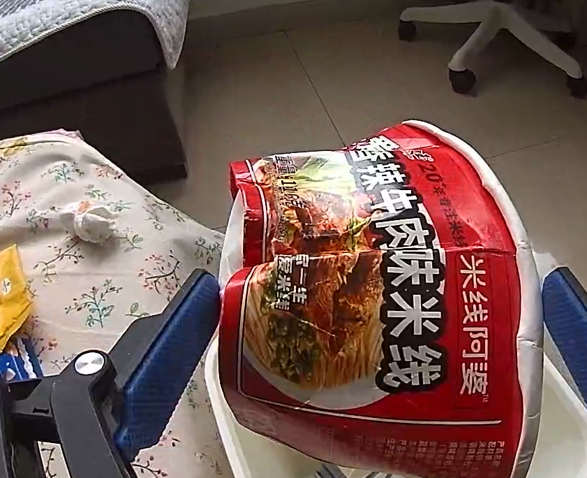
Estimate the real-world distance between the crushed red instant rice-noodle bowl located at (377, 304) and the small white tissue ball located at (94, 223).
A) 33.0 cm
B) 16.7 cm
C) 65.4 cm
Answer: A
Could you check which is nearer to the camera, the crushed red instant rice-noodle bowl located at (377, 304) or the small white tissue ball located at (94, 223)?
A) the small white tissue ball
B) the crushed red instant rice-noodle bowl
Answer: B
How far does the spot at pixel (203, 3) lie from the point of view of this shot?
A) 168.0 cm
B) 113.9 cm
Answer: B
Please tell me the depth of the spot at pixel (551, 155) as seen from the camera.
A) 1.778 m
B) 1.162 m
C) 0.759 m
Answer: C
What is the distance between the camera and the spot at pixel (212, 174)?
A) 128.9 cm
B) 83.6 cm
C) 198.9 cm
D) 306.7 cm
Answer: B
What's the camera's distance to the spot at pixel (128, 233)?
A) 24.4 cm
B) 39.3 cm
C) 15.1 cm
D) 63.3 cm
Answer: B
